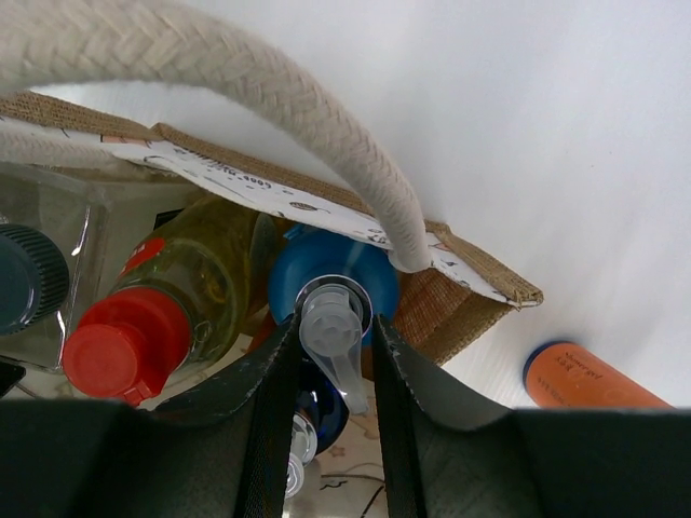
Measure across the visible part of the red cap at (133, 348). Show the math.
Actual size: about 2.8 cm
Endpoints: (84, 314), (169, 374)
Size in the image = sqrt((169 - 84)^2 + (374 - 314)^2) = 104 px
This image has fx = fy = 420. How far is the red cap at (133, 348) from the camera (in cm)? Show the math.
Depth = focal length * actual size / size in the image = 420 * 2.8 / 104 = 11.3 cm
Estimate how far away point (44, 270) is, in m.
0.133
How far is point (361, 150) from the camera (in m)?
0.070
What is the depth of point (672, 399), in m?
0.341
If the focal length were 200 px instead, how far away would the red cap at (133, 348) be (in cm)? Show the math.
Depth = focal length * actual size / size in the image = 200 * 2.8 / 104 = 5.4 cm
